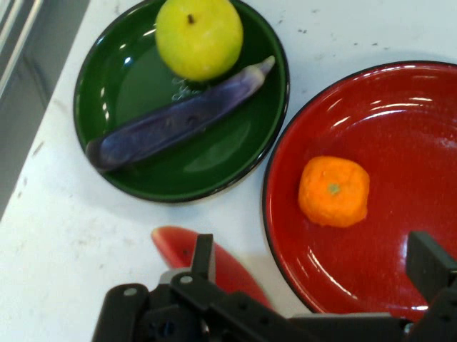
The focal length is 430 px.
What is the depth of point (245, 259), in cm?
40.7
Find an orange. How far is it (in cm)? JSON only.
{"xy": [333, 191], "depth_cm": 35.0}
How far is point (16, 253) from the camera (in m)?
0.47
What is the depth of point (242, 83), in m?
0.41
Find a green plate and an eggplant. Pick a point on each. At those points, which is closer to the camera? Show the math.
Green plate: pixel (121, 78), depth ≈ 47.4 cm
Eggplant: pixel (171, 125), depth ≈ 41.0 cm
Comparison: 41.0 < 47.4
Closer to the camera: eggplant
